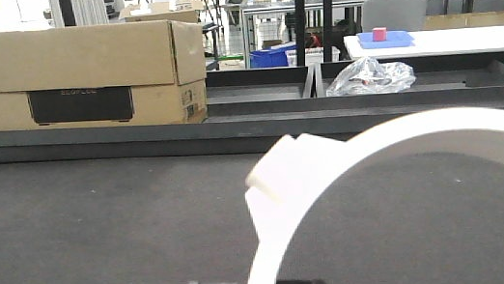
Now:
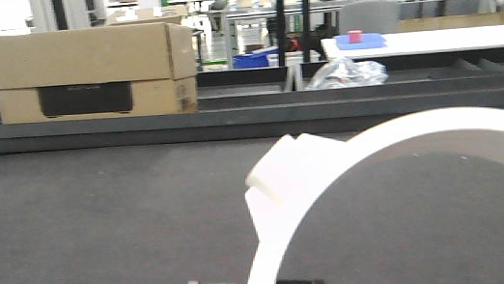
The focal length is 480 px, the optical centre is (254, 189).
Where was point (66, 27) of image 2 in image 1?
[72, 23]
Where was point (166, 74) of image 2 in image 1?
[170, 79]
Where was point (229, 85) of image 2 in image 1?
[244, 86]
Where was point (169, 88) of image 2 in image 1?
[173, 94]
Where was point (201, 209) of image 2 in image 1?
[202, 243]
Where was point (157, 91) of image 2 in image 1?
[160, 97]
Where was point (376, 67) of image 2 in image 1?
[403, 69]
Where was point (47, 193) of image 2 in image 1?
[31, 215]
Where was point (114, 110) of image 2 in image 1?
[112, 118]
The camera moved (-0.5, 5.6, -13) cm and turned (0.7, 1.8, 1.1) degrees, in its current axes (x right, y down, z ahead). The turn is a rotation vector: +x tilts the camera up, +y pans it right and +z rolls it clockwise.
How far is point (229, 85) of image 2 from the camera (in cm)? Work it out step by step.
In image 1: (244, 86)
Lens distortion: small
Without the rotation = (244, 86) rotated by (-0.7, -1.8, -1.1) degrees = (227, 92)
Parallax in y = 92 − 85 = 7 px, too small to triangulate
Depth ≈ 192.0 cm
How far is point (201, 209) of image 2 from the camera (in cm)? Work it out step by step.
In image 1: (202, 243)
Lens distortion: small
Without the rotation = (202, 243) rotated by (-0.7, -1.8, -1.1) degrees = (188, 250)
Parallax in y = 250 − 209 = 41 px
Pixels from centre = 250 − 189 = 61 px
Depth = (focal length × move down − pixels from centre × move ahead) ÷ parallax = (480 × 5.6 − 61 × (-13)) ÷ 41 = (2688 − (-793)) ÷ 41 = 3481 ÷ 41 = 84.9 cm
